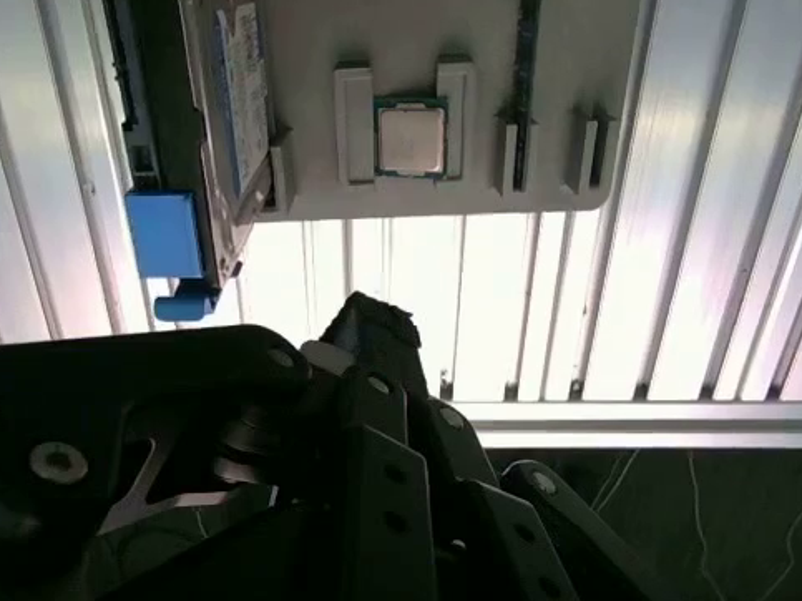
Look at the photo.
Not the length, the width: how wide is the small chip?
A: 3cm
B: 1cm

A

